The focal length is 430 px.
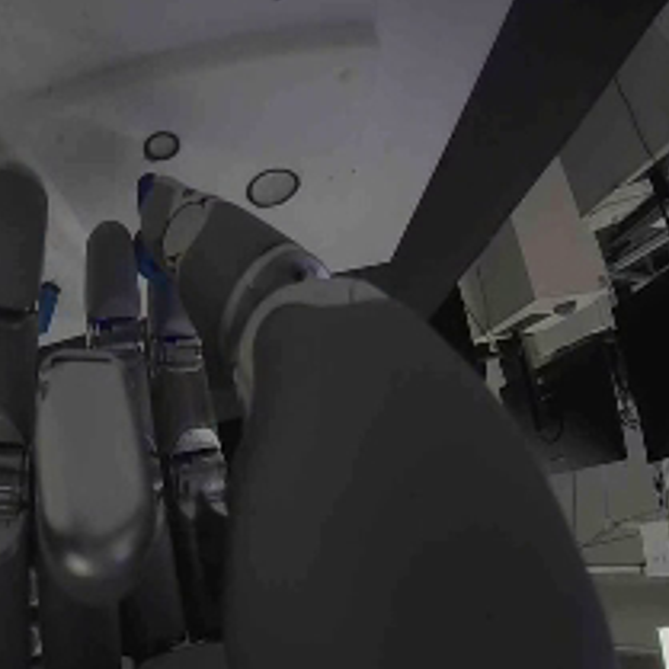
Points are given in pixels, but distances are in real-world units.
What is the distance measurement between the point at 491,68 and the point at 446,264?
0.18 metres

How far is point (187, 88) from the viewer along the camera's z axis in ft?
0.38

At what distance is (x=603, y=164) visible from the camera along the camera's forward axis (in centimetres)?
88.1

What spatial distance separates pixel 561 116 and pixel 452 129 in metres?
0.07

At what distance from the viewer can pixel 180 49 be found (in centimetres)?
10.8

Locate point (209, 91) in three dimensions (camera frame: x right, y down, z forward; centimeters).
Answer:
(-3.6, -6.0, 12.1)

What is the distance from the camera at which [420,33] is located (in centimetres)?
13.2

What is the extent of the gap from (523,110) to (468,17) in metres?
0.07

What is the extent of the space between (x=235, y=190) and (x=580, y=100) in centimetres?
17.3

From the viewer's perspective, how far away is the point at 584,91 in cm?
18.5

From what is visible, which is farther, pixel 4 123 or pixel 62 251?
pixel 62 251

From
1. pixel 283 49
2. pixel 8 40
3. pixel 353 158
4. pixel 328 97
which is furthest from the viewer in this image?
pixel 353 158

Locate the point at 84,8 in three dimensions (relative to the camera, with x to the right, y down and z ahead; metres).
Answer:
(-0.060, -0.069, 0.087)

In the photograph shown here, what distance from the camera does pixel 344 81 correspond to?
0.444 feet

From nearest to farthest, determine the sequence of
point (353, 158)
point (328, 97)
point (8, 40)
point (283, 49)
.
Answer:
point (8, 40), point (283, 49), point (328, 97), point (353, 158)

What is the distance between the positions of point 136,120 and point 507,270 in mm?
1540

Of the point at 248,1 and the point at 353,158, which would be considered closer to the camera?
the point at 248,1

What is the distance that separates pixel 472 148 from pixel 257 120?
0.12m

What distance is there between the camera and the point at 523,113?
0.19m

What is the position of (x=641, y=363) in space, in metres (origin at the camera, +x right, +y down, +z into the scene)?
(0.795, 0.040, 0.975)

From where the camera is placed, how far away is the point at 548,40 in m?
0.15

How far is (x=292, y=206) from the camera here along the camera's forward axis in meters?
0.19

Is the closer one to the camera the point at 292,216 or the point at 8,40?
the point at 8,40
